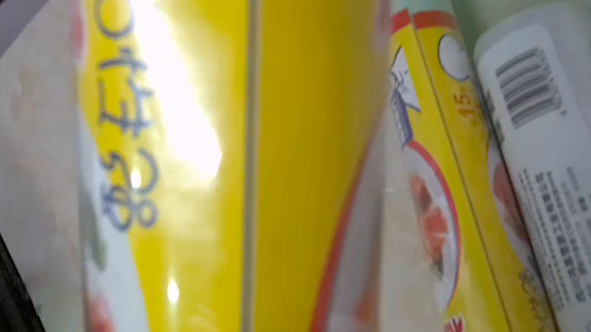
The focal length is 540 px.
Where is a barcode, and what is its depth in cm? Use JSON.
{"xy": [531, 96], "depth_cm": 21.2}
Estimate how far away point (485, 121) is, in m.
0.234
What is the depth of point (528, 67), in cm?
21.6
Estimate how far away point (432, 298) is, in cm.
24.4
